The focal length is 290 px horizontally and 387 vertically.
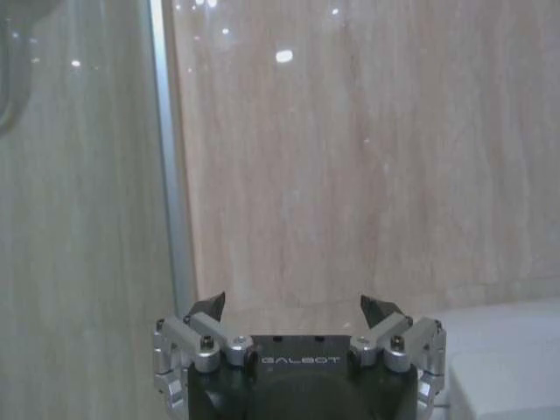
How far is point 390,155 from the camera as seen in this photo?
1.821ft

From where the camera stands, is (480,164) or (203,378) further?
(480,164)

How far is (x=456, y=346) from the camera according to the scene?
375 mm

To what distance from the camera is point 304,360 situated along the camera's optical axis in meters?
0.130

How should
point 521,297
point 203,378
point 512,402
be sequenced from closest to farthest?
point 203,378 → point 512,402 → point 521,297

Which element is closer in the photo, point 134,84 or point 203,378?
point 203,378

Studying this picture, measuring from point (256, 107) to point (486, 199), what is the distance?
0.470 meters

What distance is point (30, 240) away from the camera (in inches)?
22.37

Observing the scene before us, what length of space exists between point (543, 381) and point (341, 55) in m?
0.492

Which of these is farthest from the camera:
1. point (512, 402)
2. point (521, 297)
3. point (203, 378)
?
point (521, 297)

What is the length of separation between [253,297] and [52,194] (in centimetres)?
43.3

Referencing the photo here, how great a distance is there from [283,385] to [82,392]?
2.089ft

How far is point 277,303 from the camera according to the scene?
57.2 centimetres

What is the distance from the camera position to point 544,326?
363 millimetres

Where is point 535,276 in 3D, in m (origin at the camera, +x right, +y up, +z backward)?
(0.477, -0.082, -0.522)

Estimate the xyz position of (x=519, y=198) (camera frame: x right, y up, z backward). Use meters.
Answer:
(0.451, 0.027, -0.527)

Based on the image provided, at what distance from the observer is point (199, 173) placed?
1.899ft

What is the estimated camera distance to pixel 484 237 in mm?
533

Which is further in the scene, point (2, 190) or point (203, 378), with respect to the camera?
point (2, 190)

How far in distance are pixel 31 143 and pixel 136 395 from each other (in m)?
0.434

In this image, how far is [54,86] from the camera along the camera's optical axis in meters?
0.558

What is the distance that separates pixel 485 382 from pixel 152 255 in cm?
54.6

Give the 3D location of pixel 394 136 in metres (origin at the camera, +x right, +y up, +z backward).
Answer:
(0.222, 0.120, -0.555)
